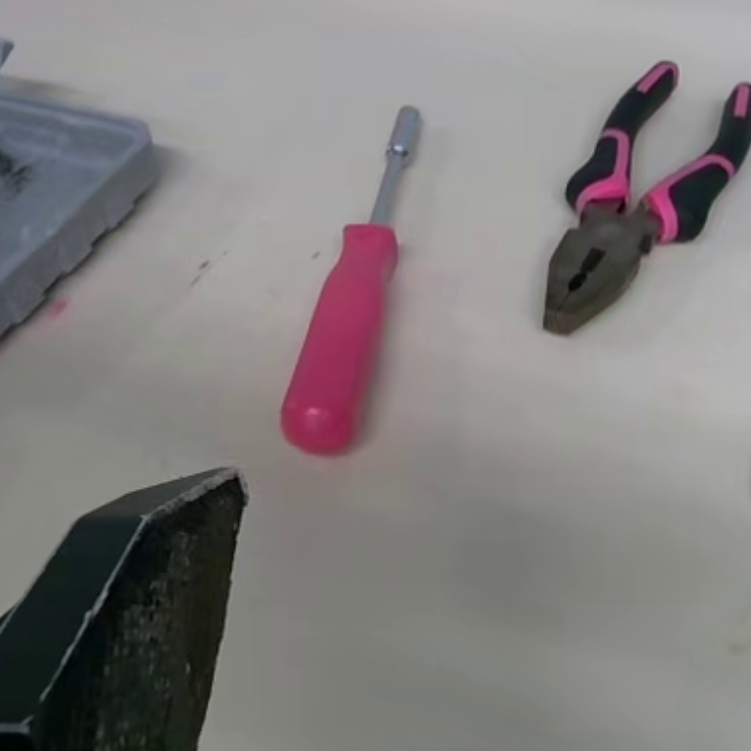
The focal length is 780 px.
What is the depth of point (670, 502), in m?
0.21
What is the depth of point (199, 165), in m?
0.29
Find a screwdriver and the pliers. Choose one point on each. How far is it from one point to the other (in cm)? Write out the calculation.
Screwdriver: pixel (327, 391), depth: about 21.5 cm
Pliers: pixel (597, 258), depth: about 24.8 cm
Gap across the image: about 9.4 cm
Depth gap = 24.8 - 21.5 = 3.3 cm
Distance = sqrt(gap across the image^2 + depth gap^2) = sqrt(9.4^2 + 3.3^2) = 10.0 cm
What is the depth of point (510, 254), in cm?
26.4
